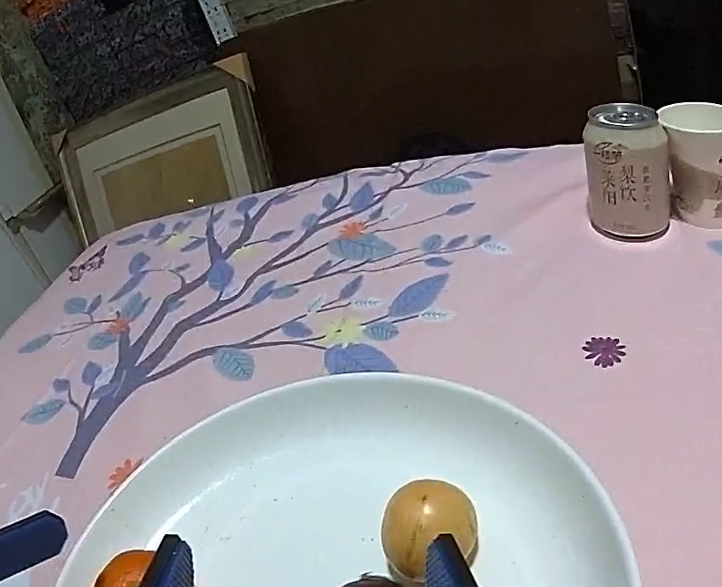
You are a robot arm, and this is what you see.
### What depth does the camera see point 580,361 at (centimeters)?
30.5 cm or so.

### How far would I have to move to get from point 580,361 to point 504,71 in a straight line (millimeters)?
I get 1022 mm.

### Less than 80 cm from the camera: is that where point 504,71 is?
No

